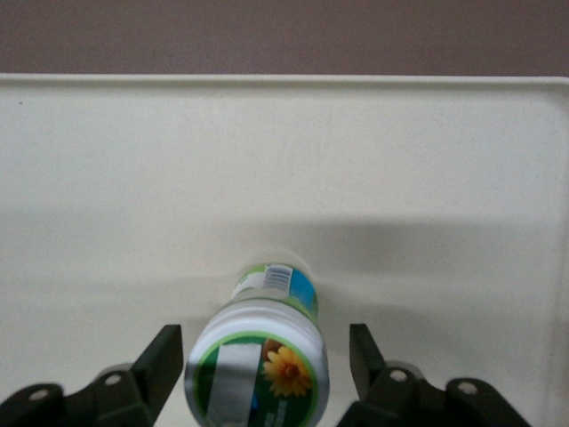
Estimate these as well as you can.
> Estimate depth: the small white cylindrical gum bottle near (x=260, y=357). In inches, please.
The depth is 4.8 inches.
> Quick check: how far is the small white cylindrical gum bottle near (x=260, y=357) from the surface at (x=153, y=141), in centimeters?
Best guess: 14.0 centimeters.
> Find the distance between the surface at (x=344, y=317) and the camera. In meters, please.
Its depth is about 0.208 meters.
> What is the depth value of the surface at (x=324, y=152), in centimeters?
Depth: 19.7 centimeters.
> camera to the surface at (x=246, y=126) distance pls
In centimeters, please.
Roughly 19.7 centimeters from the viewpoint.
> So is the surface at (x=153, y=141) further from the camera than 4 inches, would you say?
Yep.
